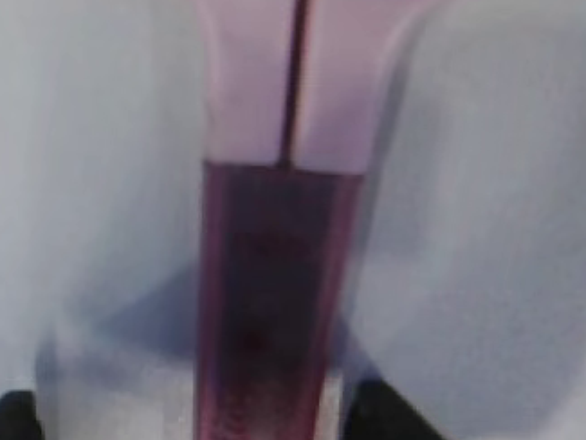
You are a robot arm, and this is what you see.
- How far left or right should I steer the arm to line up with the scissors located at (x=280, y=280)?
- 11 mm to the right
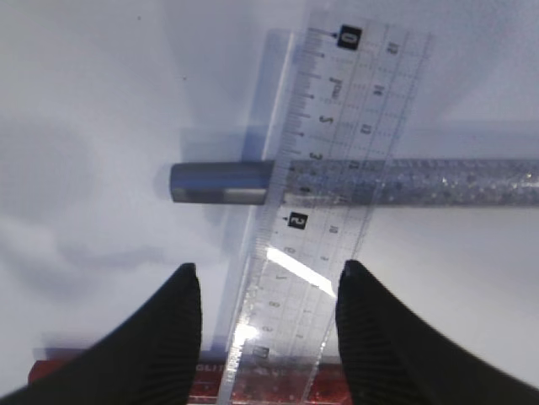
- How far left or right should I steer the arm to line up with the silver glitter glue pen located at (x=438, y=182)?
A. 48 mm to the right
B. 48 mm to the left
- A. 48 mm to the right
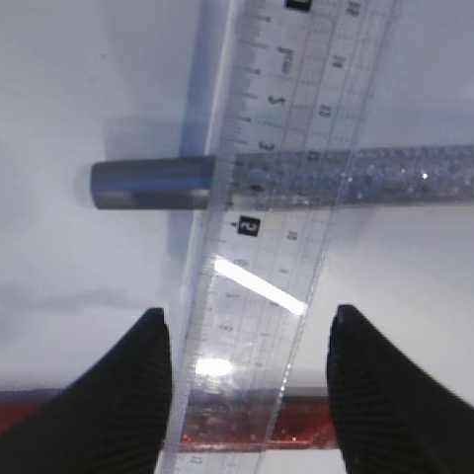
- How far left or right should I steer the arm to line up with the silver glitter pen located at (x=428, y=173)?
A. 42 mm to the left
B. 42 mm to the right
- B. 42 mm to the right
